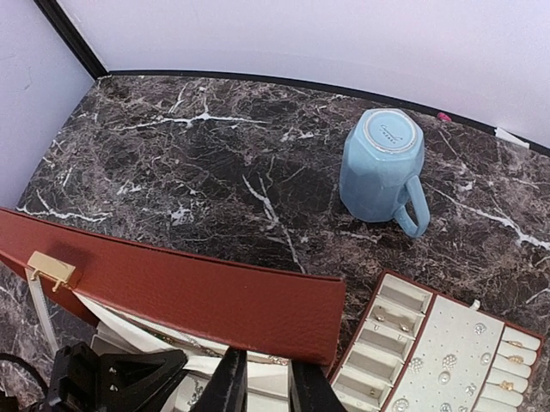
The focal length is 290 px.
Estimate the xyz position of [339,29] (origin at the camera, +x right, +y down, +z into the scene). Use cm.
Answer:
(9.4, -23.2, 33.1)

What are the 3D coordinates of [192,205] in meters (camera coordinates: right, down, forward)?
(-0.095, -0.001, 0.365)

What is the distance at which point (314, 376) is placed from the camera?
71 millimetres

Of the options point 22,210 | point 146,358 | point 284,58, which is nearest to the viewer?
point 146,358

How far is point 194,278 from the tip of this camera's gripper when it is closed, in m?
0.037

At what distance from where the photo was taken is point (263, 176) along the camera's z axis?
36.3 cm

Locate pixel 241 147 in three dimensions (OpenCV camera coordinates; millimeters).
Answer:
(-34, -80, 389)

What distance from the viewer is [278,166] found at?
365 millimetres

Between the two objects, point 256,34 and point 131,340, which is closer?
point 131,340

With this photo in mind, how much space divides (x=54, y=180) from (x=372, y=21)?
22.63 inches

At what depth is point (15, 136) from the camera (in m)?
0.447

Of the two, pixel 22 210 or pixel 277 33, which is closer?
pixel 277 33

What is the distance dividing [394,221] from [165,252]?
27.1 cm

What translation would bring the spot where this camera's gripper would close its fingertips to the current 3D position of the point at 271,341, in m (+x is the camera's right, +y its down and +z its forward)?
(0.001, -0.013, -0.014)

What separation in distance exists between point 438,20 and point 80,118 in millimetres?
642

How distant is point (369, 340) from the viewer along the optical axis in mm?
244

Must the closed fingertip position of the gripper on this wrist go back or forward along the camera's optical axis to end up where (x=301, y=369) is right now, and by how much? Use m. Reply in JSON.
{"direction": "back", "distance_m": 0.018}

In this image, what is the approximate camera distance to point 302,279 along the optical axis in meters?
0.093

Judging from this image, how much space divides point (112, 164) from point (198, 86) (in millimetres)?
193

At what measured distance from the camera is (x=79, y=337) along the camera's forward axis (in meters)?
0.315

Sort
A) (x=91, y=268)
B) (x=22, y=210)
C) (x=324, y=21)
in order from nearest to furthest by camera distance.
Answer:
(x=91, y=268) → (x=324, y=21) → (x=22, y=210)

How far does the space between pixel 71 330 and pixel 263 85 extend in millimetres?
461

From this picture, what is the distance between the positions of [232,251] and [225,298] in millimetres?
242

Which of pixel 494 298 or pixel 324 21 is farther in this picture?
pixel 324 21

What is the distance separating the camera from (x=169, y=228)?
35.7 cm

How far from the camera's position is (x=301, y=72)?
0.427 meters

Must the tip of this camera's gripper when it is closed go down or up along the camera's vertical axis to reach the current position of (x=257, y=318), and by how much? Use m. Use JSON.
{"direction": "up", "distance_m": 0.018}
